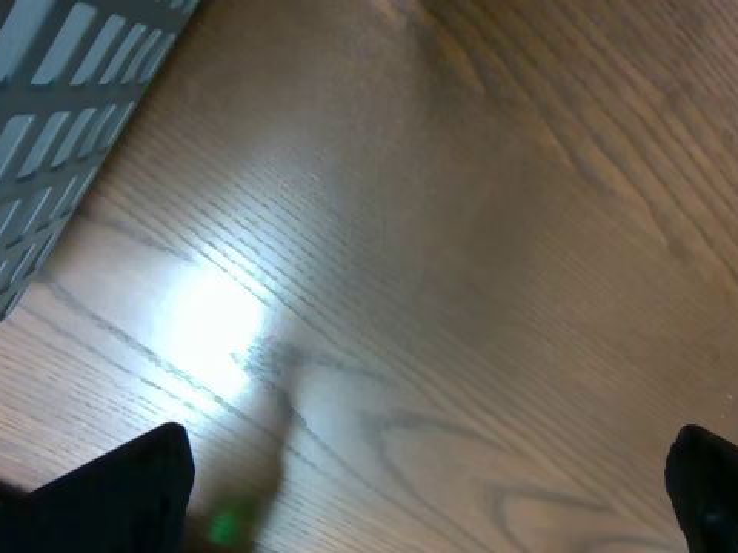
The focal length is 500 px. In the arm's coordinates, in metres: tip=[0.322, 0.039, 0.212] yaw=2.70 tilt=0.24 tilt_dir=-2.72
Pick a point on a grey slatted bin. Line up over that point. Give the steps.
Grey slatted bin: at (46, 63)
Spot straight below the gripper: (369, 233)
Offset right in the picture: about -0.101 m
Offset up in the picture: about 0.078 m
Picture right, in the arm's axes = (cos(yaw), sin(yaw)) = (cos(2.70), sin(2.70)) = (-0.904, 0.427)
Picture up, in the arm's axes = (-sin(yaw), cos(yaw)) = (-0.427, -0.904)
Move = offset right * picture right + offset up * picture up = -0.101 * (-0.904, 0.427) + 0.078 * (-0.427, -0.904) = (0.058, -0.114) m
New position = tip + move = (0.322, 0.039) + (0.058, -0.114) = (0.380, -0.075) m
Distance to move = sqrt(0.058^2 + (-0.114)^2) = 0.128 m
Lined up to begin with (within 0.02 m)? 0.128 >= 0.02, so no
